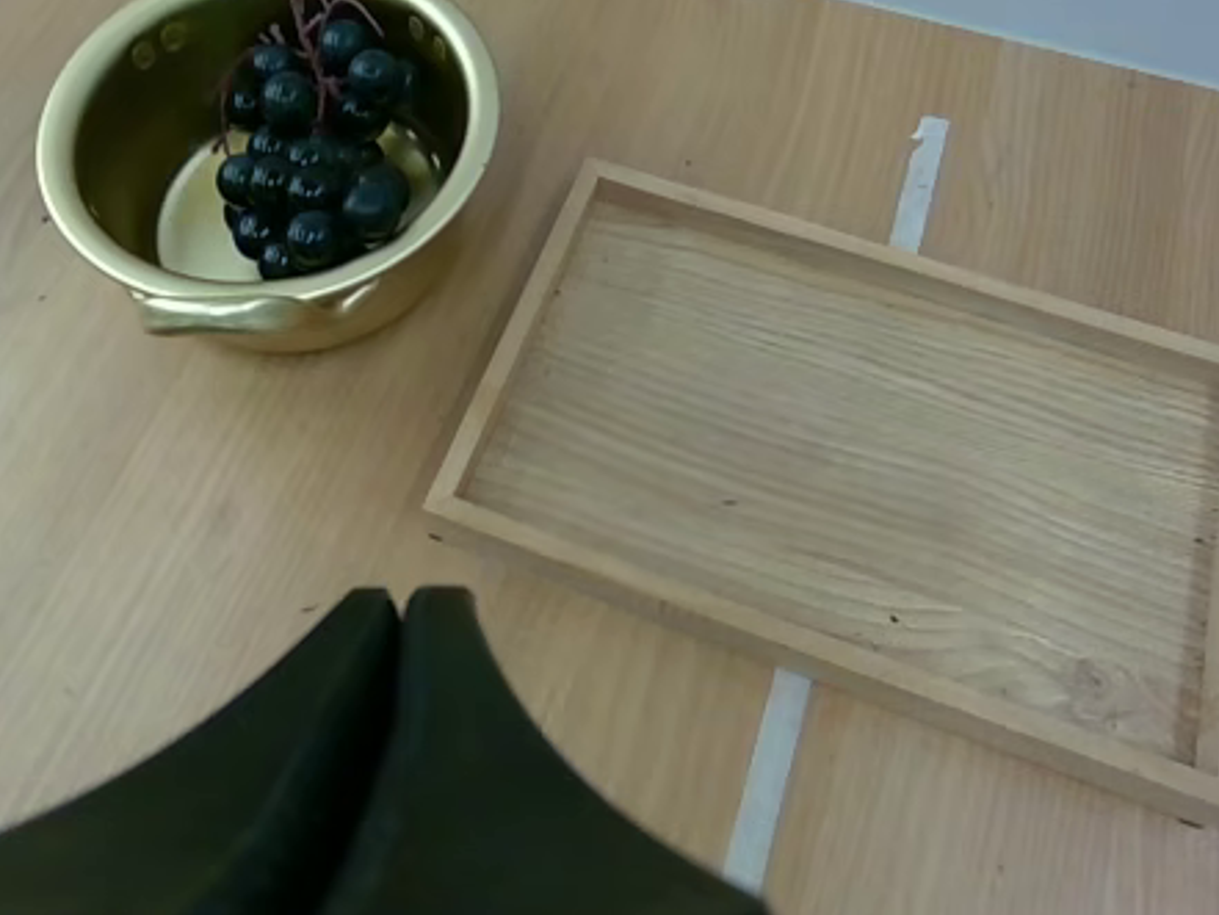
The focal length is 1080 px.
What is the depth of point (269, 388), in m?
0.410
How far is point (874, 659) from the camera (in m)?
0.333
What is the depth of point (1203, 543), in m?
0.361
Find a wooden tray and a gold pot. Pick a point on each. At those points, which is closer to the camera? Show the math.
Wooden tray: at (971, 498), depth ≈ 37.2 cm
Gold pot: at (128, 125), depth ≈ 42.2 cm
Comparison: 37.2 < 42.2
Closer: wooden tray
